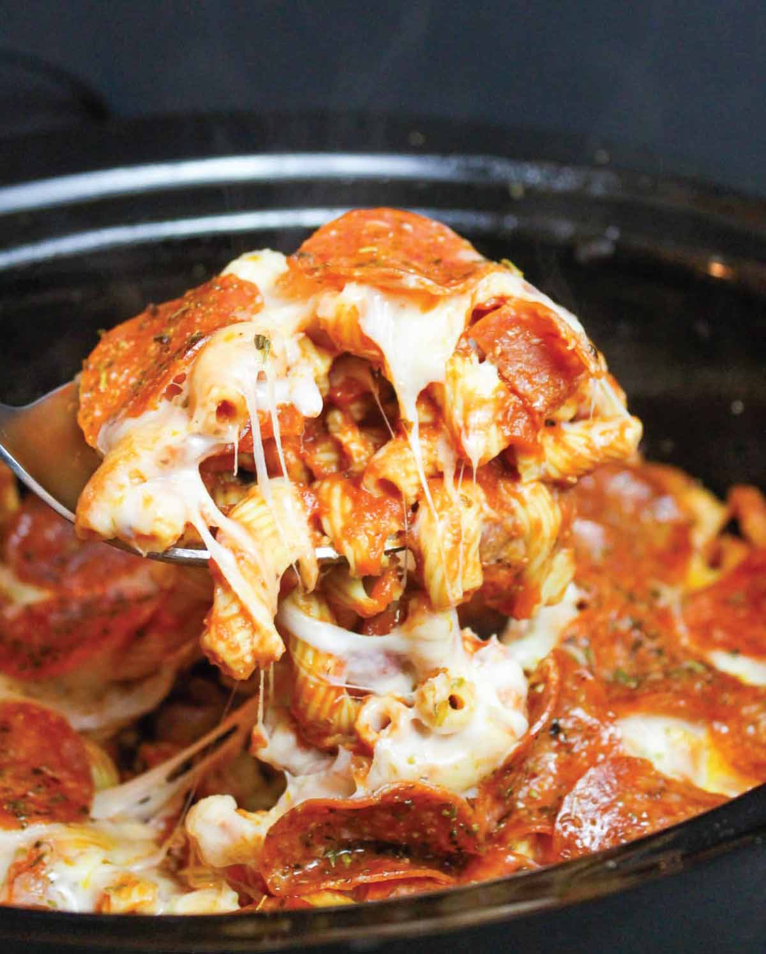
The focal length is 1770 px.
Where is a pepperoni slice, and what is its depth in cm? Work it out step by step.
Position in the image: (368, 840)
Opposite edges: (260, 861), (473, 822)
Apparent span = √((473 − 260)² + (861 − 822)²) = 217 px
Physical span ≈ 3.8 cm
Depth = focal length × physical span ÷ apparent span = 1770 × 3.8 ÷ 217 = 31.0 cm
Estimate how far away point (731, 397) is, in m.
0.412
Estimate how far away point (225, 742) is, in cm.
35.1
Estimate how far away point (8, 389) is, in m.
0.386
